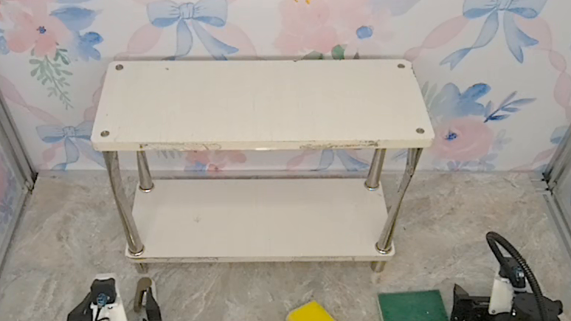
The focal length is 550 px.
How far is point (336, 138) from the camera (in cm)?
79.7
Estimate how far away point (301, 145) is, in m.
0.799
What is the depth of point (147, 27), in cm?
99.6
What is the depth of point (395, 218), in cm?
94.5
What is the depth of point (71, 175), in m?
1.243
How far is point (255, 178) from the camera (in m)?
1.229
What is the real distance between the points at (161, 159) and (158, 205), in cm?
17.0
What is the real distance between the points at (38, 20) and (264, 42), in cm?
40.7
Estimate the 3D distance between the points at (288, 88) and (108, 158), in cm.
30.4
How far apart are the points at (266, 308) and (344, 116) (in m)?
0.384
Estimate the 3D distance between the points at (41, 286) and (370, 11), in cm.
79.2
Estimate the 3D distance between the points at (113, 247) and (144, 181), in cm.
14.7
